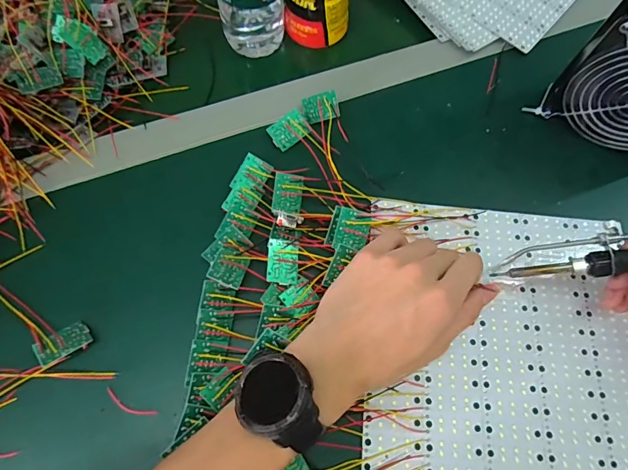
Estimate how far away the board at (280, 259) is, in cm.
32.7
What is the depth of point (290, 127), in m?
0.382
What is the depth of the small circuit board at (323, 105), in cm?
39.2
